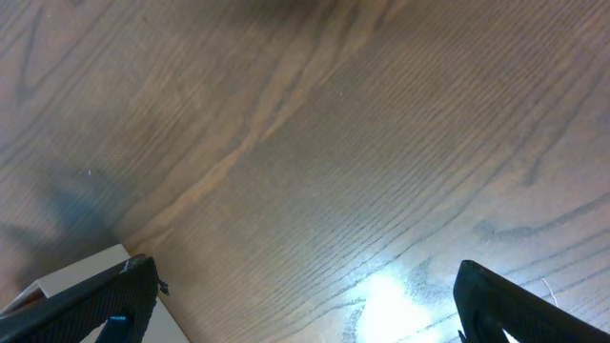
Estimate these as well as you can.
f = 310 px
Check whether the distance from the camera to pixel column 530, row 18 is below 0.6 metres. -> Yes.
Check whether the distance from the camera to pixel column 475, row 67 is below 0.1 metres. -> No.
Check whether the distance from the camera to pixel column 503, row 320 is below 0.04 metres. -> No.
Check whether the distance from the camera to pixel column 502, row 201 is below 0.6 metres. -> Yes.
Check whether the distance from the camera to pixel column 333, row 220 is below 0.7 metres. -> Yes.
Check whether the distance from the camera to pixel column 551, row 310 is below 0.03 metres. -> No.
